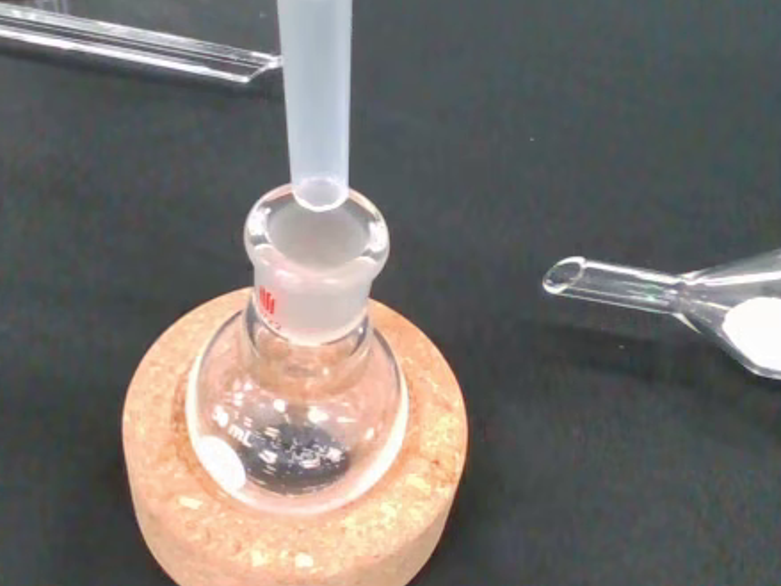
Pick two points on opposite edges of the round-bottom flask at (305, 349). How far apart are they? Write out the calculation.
Real size ≈ 4.0 cm
Opposite edges: (205, 349), (388, 349)
Size in pixels = 388 − 205 = 183 px
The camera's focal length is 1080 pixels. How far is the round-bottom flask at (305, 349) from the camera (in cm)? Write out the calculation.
Depth = focal length × real size ÷ size in pixels = 1080 × 4.0 ÷ 183 = 23.6 cm
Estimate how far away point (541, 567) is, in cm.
26.4
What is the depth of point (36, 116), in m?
0.342
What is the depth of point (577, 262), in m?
0.301
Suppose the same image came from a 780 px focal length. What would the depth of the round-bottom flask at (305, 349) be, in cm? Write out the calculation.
Depth = focal length × real size ÷ size in pixels = 780 × 4.0 ÷ 183 = 17.0 cm
